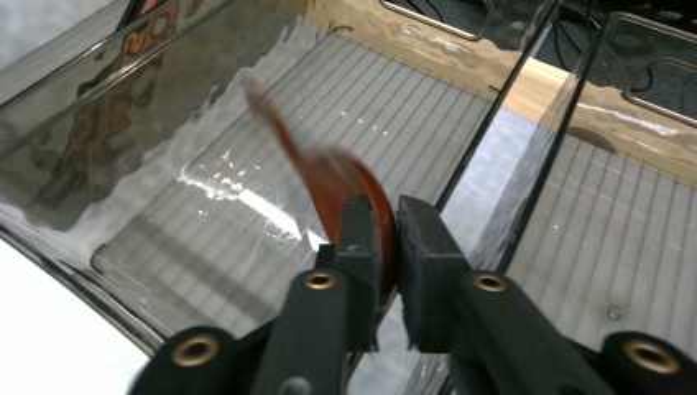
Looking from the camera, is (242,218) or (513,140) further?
(513,140)

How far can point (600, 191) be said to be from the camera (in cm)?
22.4

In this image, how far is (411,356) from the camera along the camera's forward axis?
0.572ft

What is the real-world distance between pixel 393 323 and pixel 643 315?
0.13 metres

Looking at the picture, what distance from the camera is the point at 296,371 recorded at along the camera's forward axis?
0.154ft

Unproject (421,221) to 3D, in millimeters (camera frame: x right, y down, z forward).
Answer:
(19, 6, 91)

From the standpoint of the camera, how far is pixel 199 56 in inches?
7.67

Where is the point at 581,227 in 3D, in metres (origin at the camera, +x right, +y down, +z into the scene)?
(0.138, 0.018, 0.211)

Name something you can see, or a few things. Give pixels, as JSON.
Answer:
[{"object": "reddish-brown wooden spoon", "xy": [342, 186]}]

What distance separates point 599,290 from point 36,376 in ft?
0.93

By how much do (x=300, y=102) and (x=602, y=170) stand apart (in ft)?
0.68

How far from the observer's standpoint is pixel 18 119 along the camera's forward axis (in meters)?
0.15

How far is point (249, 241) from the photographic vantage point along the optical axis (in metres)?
0.20

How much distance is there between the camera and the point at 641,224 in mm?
213

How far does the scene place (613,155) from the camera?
0.24 m

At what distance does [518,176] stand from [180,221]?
0.19 m

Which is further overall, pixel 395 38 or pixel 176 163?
pixel 395 38

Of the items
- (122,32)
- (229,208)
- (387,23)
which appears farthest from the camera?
(387,23)
